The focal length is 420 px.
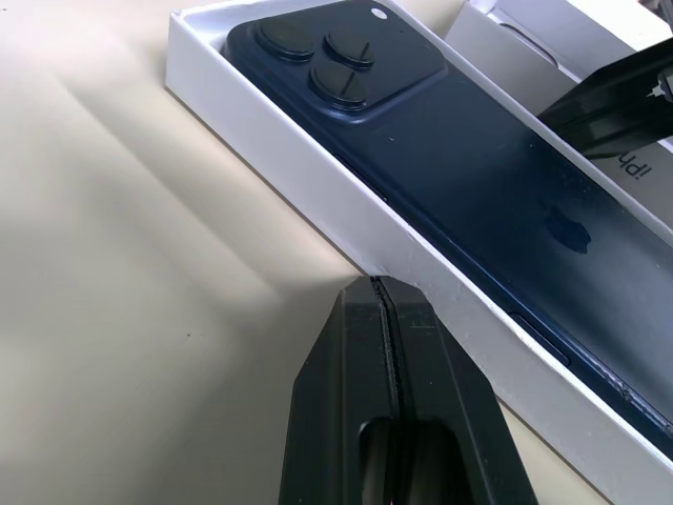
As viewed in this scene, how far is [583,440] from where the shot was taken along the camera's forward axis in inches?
3.53

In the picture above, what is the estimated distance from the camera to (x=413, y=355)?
0.210 ft

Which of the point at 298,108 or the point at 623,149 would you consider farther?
the point at 623,149

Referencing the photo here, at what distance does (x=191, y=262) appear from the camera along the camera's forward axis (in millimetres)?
95

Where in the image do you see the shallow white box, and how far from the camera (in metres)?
[314,179], 0.099 metres

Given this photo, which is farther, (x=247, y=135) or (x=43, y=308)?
(x=247, y=135)

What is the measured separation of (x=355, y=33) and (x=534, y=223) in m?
0.076

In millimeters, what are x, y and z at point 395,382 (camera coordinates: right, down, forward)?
(9, 19, 61)

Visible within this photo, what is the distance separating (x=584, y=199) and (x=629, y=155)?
0.210 ft

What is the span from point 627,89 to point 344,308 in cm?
14.2

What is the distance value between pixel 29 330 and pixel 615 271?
0.451 feet

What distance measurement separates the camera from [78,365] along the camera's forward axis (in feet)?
0.251

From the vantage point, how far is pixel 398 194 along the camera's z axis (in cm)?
9.5

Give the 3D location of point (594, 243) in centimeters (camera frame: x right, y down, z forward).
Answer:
(7.2, -0.3, 11.5)

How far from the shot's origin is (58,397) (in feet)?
0.240

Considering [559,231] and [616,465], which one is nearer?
[616,465]

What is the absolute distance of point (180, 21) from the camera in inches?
4.03

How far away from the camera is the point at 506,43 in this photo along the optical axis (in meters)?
0.201
